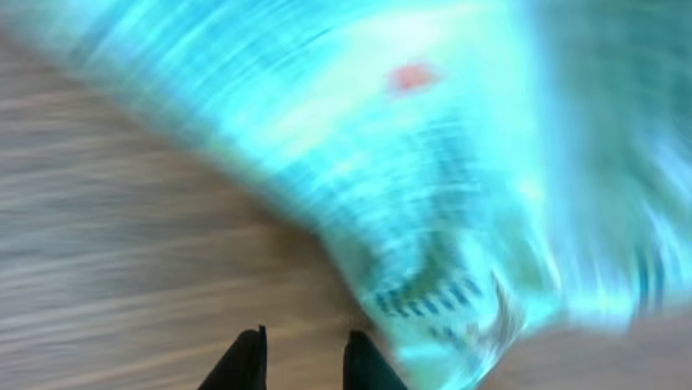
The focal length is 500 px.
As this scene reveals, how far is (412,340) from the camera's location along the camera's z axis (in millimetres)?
123

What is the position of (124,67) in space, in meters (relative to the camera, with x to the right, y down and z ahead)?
(-0.035, -0.020, 0.075)

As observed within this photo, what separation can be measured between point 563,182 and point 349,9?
2.34 inches

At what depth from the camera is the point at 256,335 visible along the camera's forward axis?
88mm

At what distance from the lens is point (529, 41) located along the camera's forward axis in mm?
88

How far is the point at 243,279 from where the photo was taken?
0.343 ft

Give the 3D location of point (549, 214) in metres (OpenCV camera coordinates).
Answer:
(0.043, 0.004, 0.110)

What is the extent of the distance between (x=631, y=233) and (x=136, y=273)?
111 mm

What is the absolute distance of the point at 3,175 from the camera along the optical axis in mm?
80

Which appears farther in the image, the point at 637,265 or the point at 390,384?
the point at 637,265

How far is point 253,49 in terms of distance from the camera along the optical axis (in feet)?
0.25

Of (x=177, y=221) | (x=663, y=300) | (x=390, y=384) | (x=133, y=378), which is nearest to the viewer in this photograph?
(x=390, y=384)

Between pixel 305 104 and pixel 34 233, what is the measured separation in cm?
5.6

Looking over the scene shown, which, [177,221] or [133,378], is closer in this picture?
[177,221]

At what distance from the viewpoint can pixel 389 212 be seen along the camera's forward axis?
10.0cm

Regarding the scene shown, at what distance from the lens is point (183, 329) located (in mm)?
109

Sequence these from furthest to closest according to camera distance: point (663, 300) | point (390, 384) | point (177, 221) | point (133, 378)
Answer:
point (663, 300) → point (133, 378) → point (177, 221) → point (390, 384)

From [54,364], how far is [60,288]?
0.02 metres

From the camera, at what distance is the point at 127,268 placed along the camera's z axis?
0.10 metres

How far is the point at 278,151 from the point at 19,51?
4.4 cm

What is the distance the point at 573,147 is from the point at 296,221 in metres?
0.06

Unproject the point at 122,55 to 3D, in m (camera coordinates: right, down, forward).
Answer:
(-0.035, -0.022, 0.074)

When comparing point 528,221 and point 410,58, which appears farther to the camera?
point 528,221
